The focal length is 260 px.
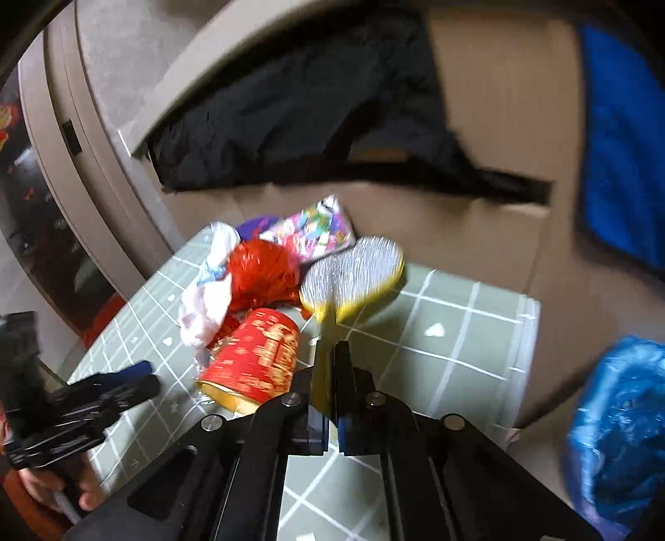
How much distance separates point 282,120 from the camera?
8.61 inches

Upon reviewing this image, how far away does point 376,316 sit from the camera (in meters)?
0.23

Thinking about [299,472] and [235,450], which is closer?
[235,450]

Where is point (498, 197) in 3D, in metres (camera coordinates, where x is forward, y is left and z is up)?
(0.166, -0.136, 0.068)

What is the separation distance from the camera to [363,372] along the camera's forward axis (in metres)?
0.10

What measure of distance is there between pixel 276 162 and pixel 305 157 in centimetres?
4.5

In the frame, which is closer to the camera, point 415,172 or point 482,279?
point 415,172

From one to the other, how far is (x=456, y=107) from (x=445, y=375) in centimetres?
20.0

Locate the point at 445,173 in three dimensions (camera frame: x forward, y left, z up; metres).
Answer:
(0.167, -0.086, 0.082)

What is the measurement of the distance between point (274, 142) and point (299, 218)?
92 millimetres

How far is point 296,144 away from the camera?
23.3 cm

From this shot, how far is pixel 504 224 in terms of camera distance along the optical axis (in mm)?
175

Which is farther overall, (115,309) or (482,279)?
(115,309)

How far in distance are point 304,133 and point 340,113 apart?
49mm

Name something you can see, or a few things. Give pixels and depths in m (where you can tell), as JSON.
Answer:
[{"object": "packet", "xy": [320, 234], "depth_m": 0.271}, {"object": "blue bag", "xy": [624, 416]}]

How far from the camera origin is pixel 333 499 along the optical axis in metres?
0.13

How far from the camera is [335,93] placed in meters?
0.17

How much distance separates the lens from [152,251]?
0.71 metres
